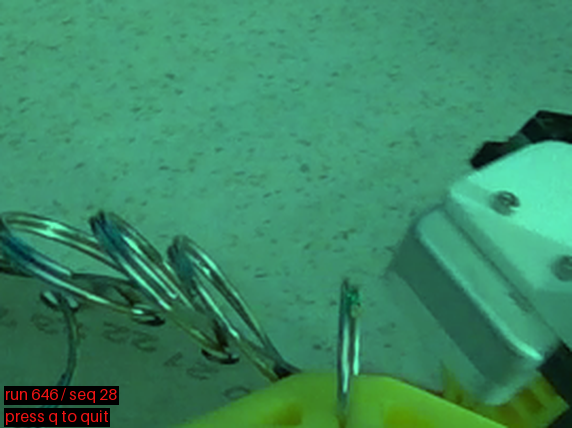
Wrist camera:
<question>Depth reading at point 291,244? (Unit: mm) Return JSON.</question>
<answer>{"value_mm": 340}</answer>
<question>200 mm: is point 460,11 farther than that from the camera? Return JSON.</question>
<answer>{"value": true}</answer>
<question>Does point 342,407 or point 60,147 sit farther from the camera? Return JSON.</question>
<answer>{"value": "point 60,147"}</answer>
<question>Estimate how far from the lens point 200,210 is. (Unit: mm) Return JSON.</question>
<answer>{"value_mm": 348}</answer>
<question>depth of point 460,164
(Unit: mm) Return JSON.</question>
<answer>{"value_mm": 370}</answer>
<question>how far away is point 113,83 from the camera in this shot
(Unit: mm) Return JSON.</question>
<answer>{"value_mm": 391}</answer>
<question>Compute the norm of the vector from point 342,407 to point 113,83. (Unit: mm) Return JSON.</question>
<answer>{"value_mm": 330}</answer>
